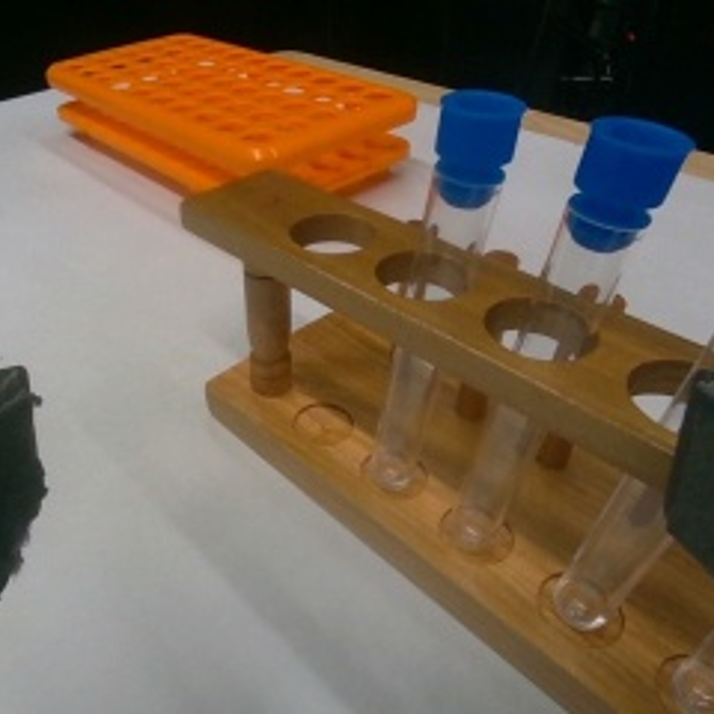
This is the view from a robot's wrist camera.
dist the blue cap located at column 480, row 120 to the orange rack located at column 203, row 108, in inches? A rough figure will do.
11
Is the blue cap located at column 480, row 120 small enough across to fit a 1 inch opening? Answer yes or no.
yes
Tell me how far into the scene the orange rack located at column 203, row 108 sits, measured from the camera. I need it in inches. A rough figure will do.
14
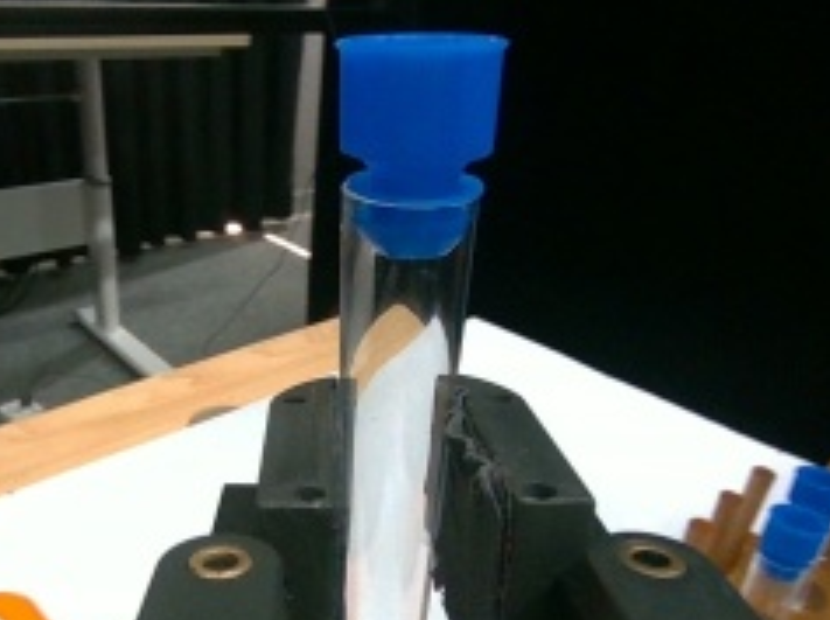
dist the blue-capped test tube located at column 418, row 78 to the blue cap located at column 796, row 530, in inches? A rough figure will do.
8
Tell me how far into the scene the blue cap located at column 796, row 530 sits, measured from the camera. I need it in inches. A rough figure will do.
9
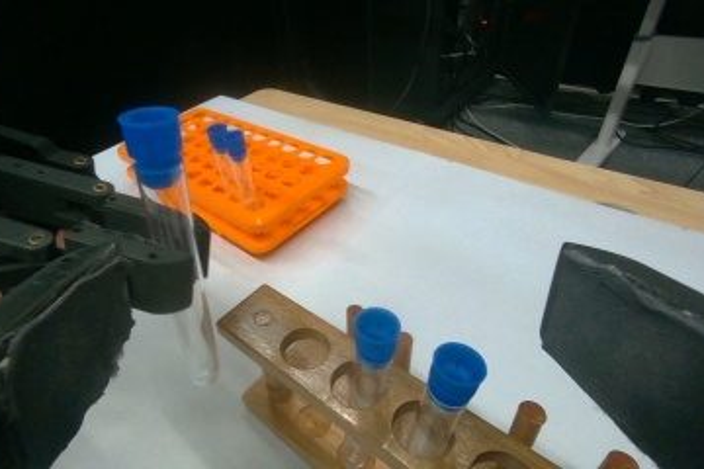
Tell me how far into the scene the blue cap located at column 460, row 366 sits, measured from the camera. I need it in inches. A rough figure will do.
5
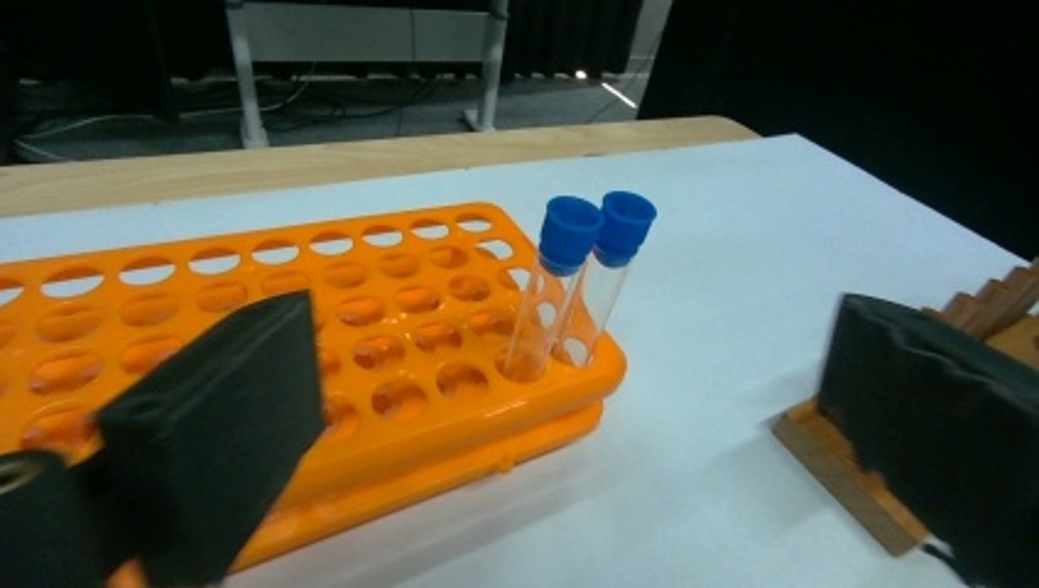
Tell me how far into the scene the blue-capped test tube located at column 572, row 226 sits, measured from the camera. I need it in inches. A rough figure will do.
6
